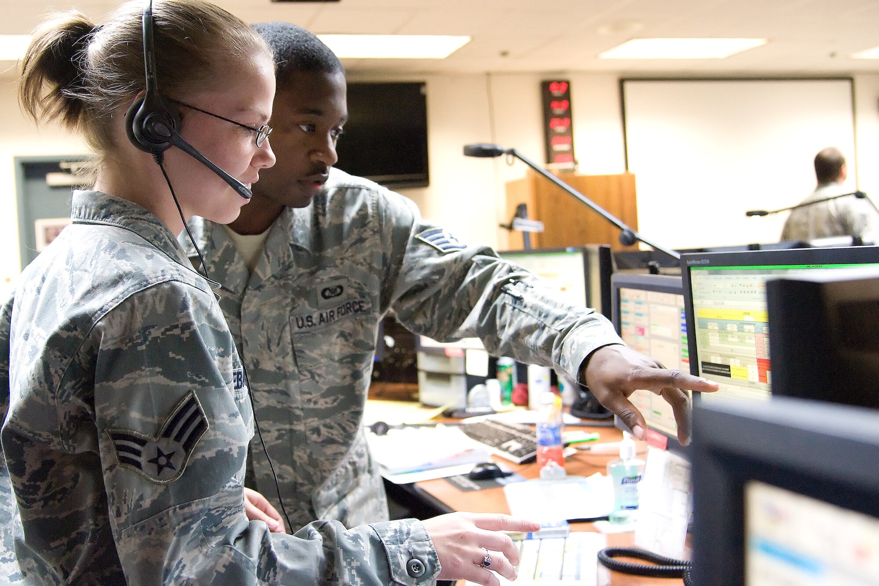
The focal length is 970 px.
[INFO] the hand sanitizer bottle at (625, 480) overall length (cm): 15
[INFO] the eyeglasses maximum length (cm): 14
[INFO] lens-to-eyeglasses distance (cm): 125
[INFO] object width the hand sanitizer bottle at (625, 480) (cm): 6
